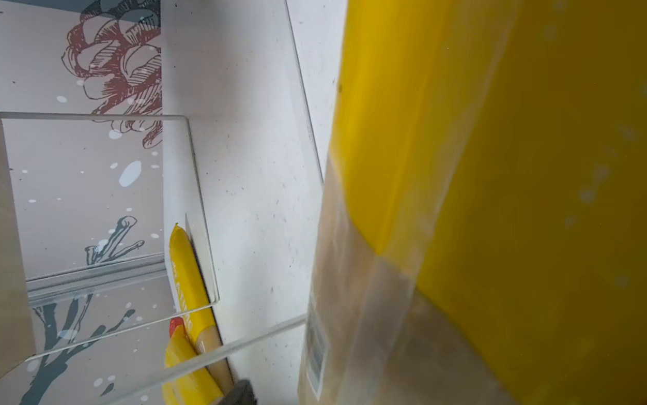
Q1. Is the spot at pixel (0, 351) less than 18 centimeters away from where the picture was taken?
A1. No.

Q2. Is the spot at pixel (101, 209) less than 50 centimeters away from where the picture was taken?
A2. No.

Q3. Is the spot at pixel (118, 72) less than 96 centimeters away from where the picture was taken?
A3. Yes.

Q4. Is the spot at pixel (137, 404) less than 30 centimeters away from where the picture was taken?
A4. No.

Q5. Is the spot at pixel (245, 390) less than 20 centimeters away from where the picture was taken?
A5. Yes.

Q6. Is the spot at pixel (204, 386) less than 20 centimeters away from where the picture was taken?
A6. No.

